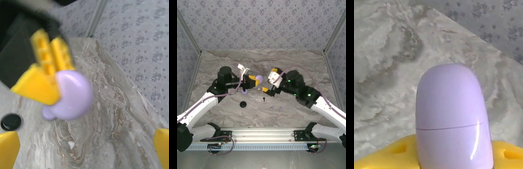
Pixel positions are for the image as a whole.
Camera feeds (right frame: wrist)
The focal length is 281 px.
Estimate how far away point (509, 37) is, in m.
0.771
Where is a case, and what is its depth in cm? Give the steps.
Location: (454, 140)
Opposite edges: (417, 148), (490, 139)
Apparent size = sqrt((490 - 417)^2 + (148 - 139)^2) = 74 px
Real size ≈ 1.9 cm
Distance = focal length * real size / apparent size = 281 * 1.9 / 74 = 7.2 cm
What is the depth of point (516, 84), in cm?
64.3
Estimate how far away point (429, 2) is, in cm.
80.4
